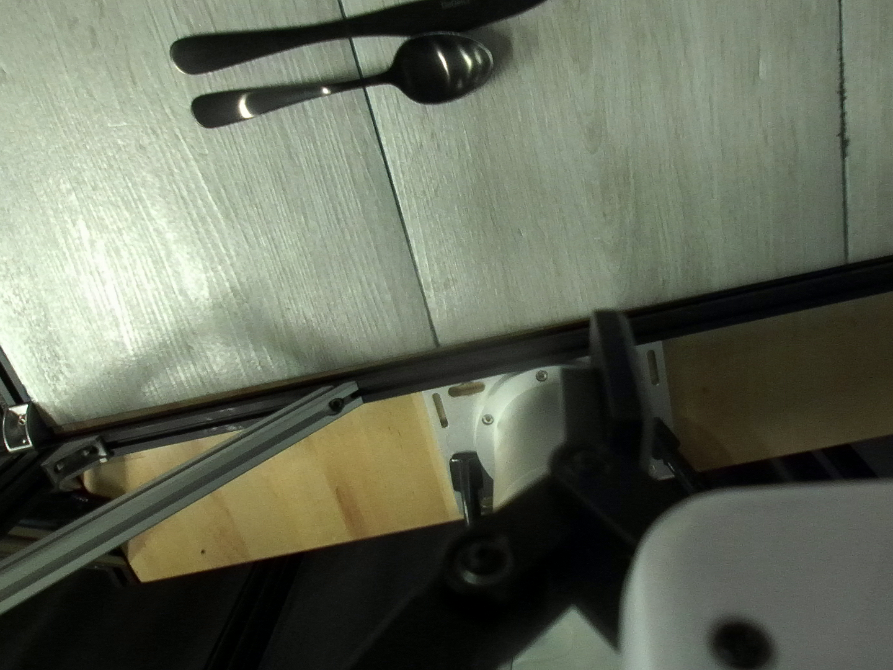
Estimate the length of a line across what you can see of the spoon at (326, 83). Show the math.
Physical size ≈ 19.4 cm
Opposite edges: (192, 102), (492, 60)
Size in pixels = sqrt((492 - 192)^2 + (102 - 60)^2) = 303 px
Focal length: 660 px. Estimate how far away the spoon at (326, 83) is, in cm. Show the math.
Distance from the camera = focal length * physical size / size in pixels = 660 * 19.4 / 303 = 42.3 cm
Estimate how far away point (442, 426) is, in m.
0.522
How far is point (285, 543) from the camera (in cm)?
56.7
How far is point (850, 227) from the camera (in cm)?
47.0
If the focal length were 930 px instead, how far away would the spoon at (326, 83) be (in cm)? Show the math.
Distance from the camera = focal length * physical size / size in pixels = 930 * 19.4 / 303 = 59.5 cm
